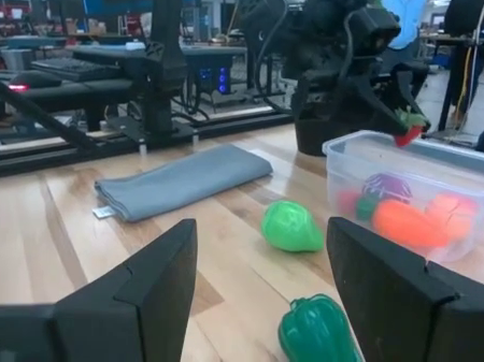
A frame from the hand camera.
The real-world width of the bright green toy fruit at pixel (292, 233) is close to 2.2 inches.
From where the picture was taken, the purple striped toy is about 13.7 inches away.
